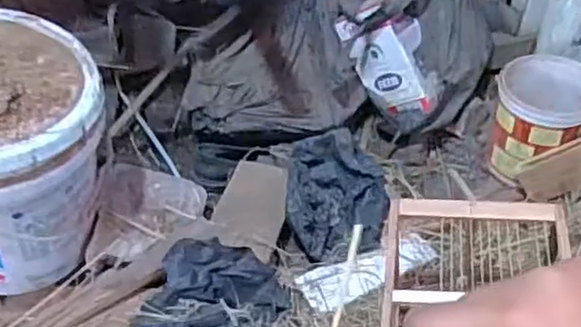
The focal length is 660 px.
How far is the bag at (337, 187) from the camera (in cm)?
111.7
